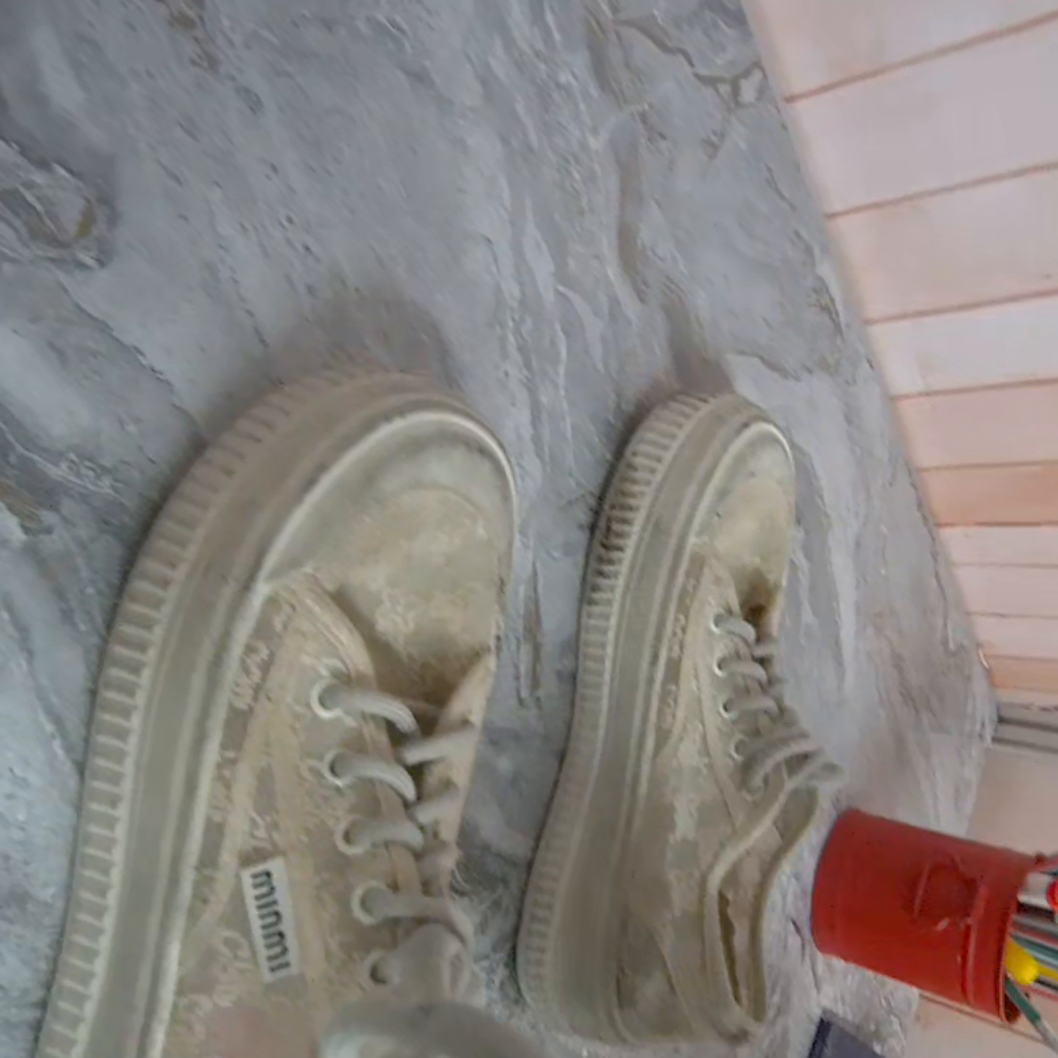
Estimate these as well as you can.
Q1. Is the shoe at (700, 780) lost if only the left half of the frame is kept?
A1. yes

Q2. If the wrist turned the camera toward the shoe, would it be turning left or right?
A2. right

